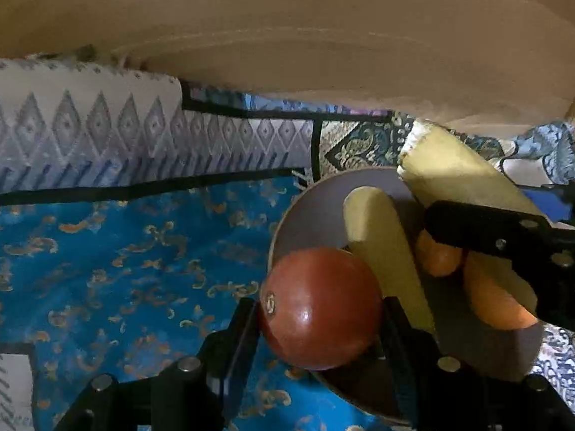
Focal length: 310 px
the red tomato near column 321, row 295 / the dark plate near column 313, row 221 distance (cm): 11
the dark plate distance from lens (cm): 21
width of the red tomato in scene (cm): 4
